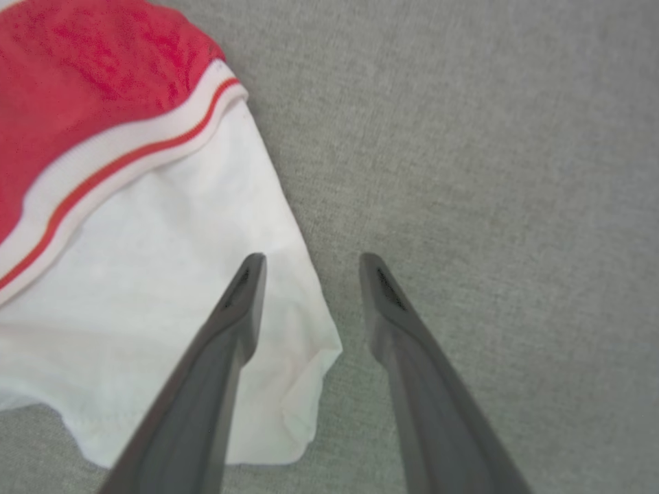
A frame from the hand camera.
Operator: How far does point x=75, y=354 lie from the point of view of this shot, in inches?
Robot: Around 4.5 inches.
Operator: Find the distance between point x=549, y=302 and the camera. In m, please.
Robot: About 0.140 metres from the camera.
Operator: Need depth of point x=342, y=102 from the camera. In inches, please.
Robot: Somewhere near 5.4 inches.
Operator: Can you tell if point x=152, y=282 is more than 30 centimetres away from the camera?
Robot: nope
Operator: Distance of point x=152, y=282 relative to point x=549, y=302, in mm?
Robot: Roughly 156 millimetres.
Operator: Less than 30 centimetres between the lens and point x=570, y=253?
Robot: yep
